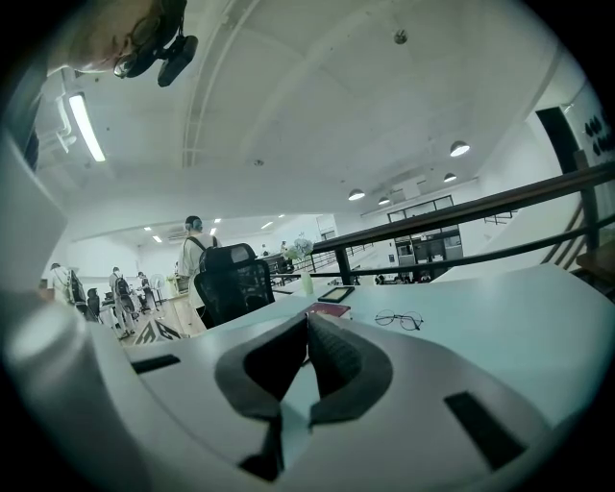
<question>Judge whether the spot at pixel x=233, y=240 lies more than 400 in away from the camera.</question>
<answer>No</answer>
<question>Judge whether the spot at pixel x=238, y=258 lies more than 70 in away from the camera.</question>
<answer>No</answer>
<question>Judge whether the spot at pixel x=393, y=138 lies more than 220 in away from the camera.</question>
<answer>No</answer>
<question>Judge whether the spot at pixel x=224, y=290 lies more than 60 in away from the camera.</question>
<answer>No</answer>
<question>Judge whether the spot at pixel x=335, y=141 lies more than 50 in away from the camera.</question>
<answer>Yes</answer>
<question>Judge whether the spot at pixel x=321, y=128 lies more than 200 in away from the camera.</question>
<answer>No</answer>
